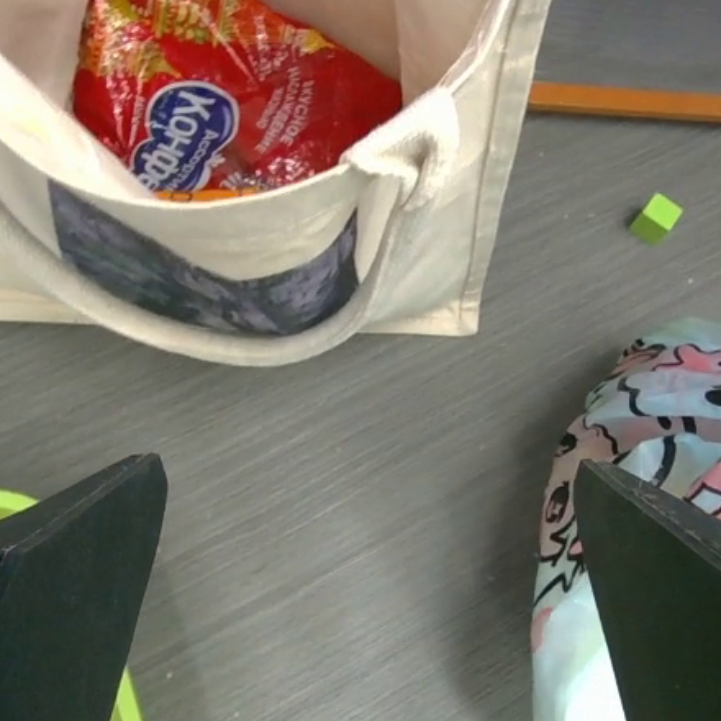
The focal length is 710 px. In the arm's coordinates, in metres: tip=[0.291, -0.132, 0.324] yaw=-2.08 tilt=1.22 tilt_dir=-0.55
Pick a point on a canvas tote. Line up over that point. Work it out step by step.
Canvas tote: at (248, 281)
Where the gripper would land: (311, 580)
Error right in the picture ~ -0.033 m
Error up in the picture ~ 0.084 m
Picture right, in the arm's axes = (cos(yaw), sin(yaw)) = (cos(-2.08), sin(-2.08)) = (-0.487, -0.873)
Picture up, in the arm's axes = (-sin(yaw), cos(yaw)) = (0.873, -0.487)
Move = error right * picture right + error up * picture up = -0.033 * (-0.487, -0.873) + 0.084 * (0.873, -0.487) = (0.089, -0.012) m
Target = tip + move = (0.291, -0.132) + (0.089, -0.012) = (0.380, -0.144) m
Length of the move = sqrt(0.089**2 + (-0.012)**2) = 0.090 m
Lined up to begin with (within 0.02 m)? 0.090 >= 0.02, so no
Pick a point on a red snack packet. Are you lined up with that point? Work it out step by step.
Red snack packet: at (228, 102)
Where the gripper would land: (311, 580)
Error right in the picture ~ -0.065 m
Error up in the picture ~ 0.289 m
Picture right, in the arm's axes = (cos(yaw), sin(yaw)) = (cos(-2.08), sin(-2.08)) = (-0.487, -0.873)
Picture up, in the arm's axes = (-sin(yaw), cos(yaw)) = (0.873, -0.487)
Move = error right * picture right + error up * picture up = -0.065 * (-0.487, -0.873) + 0.289 * (0.873, -0.487) = (0.284, -0.084) m
Target = tip + move = (0.291, -0.132) + (0.284, -0.084) = (0.575, -0.216) m
Length of the move = sqrt(0.284**2 + (-0.084)**2) = 0.296 m
Lined up (within 0.02 m)? 0.296 >= 0.02, so no
